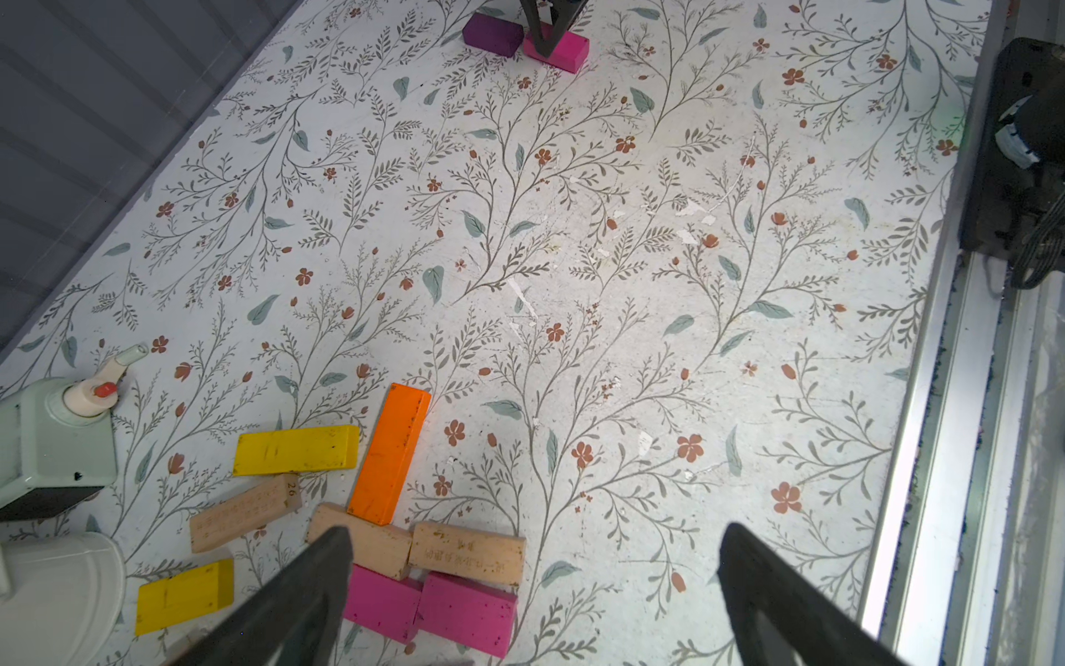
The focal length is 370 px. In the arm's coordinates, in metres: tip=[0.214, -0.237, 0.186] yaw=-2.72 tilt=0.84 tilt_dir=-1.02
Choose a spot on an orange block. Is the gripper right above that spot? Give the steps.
Orange block: pixel (389, 452)
Where the gripper would land: (568, 504)
Gap right in the image ≈ -0.125 m
Gap up in the image ≈ 0.032 m
Image right, in the arm's axes = (cos(yaw), sin(yaw)) = (cos(-2.72), sin(-2.72)) = (-0.912, -0.409)
Image up, in the arm's axes = (-sin(yaw), cos(yaw)) = (0.409, -0.912)
Move = gap right × image right + gap up × image up = -0.125 × (-0.912, -0.409) + 0.032 × (0.409, -0.912) = (0.127, 0.022) m
Goal = tip + move = (0.214, -0.237) + (0.127, 0.022) = (0.341, -0.215) m
Length of the move = √(0.127² + 0.022²) = 0.129 m
Lined up (within 0.02 m)? 0.129 ≥ 0.02, so no
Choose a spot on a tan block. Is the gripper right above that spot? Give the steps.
Tan block: pixel (467, 553)
Where the gripper would land: (568, 504)
Gap right in the image ≈ -0.065 m
Gap up in the image ≈ -0.027 m
Image right, in the arm's axes = (cos(yaw), sin(yaw)) = (cos(-2.72), sin(-2.72)) = (-0.912, -0.409)
Image up, in the arm's axes = (-sin(yaw), cos(yaw)) = (0.409, -0.912)
Move = gap right × image right + gap up × image up = -0.065 × (-0.912, -0.409) + (-0.027) × (0.409, -0.912) = (0.048, 0.051) m
Goal = tip + move = (0.214, -0.237) + (0.048, 0.051) = (0.262, -0.186) m
Length of the move = √(0.048² + 0.051²) = 0.070 m
Lined up (within 0.02 m)? 0.070 ≥ 0.02, so no
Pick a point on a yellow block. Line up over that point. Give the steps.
Yellow block: pixel (296, 449)
Where the gripper would land: (568, 504)
Gap right in the image ≈ -0.197 m
Gap up in the image ≈ 0.034 m
Image right, in the arm's axes = (cos(yaw), sin(yaw)) = (cos(-2.72), sin(-2.72)) = (-0.912, -0.409)
Image up, in the arm's axes = (-sin(yaw), cos(yaw)) = (0.409, -0.912)
Move = gap right × image right + gap up × image up = -0.197 × (-0.912, -0.409) + 0.034 × (0.409, -0.912) = (0.194, 0.050) m
Goal = tip + move = (0.214, -0.237) + (0.194, 0.050) = (0.408, -0.187) m
Length of the move = √(0.194² + 0.050²) = 0.200 m
Already lined up (within 0.02 m)? 0.200 ≥ 0.02, so no
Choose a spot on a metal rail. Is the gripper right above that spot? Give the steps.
Metal rail: pixel (945, 403)
Where the gripper would land: (568, 504)
Gap right in the image ≈ 0.250 m
Gap up in the image ≈ 0.058 m
Image right, in the arm's axes = (cos(yaw), sin(yaw)) = (cos(-2.72), sin(-2.72)) = (-0.912, -0.409)
Image up, in the arm's axes = (-sin(yaw), cos(yaw)) = (0.409, -0.912)
Move = gap right × image right + gap up × image up = 0.250 × (-0.912, -0.409) + 0.058 × (0.409, -0.912) = (-0.204, -0.155) m
Goal = tip + move = (0.214, -0.237) + (-0.204, -0.155) = (0.010, -0.392) m
Length of the move = √((-0.204)² + (-0.155)²) = 0.256 m
Lined up (within 0.02 m)? 0.256 ≥ 0.02, so no
